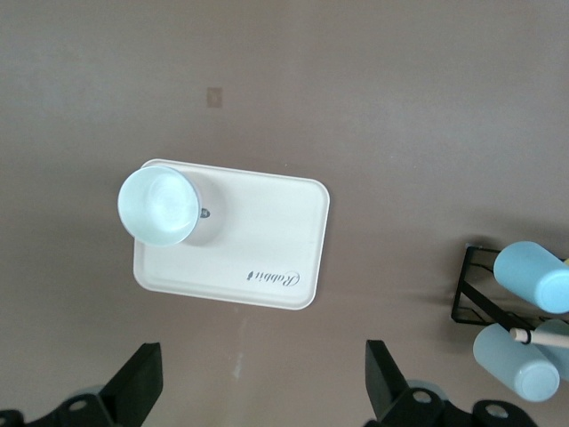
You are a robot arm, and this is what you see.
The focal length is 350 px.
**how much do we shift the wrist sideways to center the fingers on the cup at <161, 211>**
Should be 19.0 centimeters left.

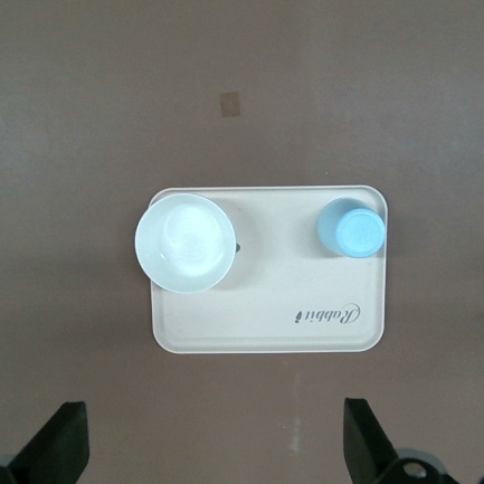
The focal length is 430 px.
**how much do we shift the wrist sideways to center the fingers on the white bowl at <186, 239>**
Should be 6.5 centimeters left.

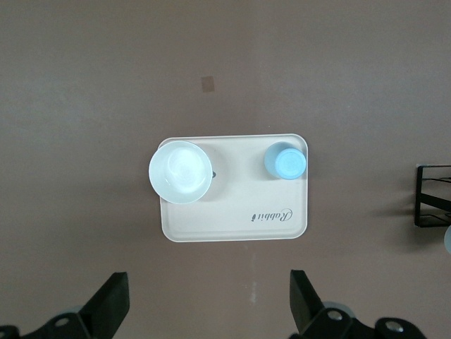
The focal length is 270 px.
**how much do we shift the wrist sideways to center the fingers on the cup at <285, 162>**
Should be 11.1 centimeters right.

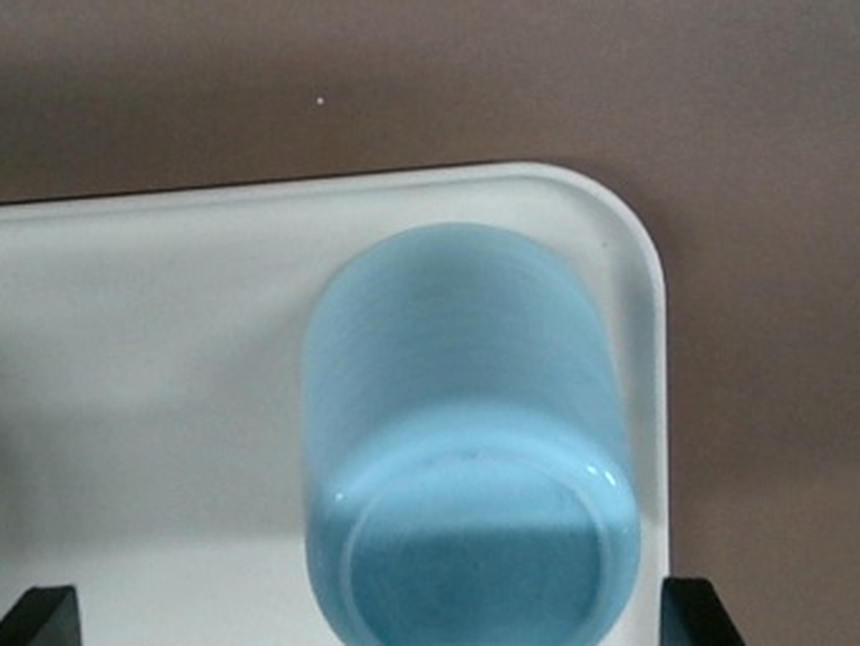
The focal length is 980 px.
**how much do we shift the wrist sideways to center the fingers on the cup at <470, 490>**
Should be 1.6 centimeters right.

